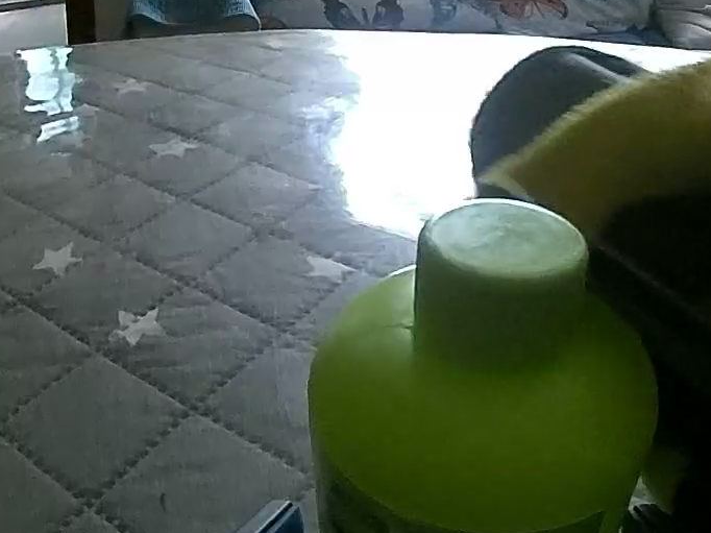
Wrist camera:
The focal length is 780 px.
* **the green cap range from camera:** 11 centimetres
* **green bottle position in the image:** <472, 482>
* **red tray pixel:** No red tray visible
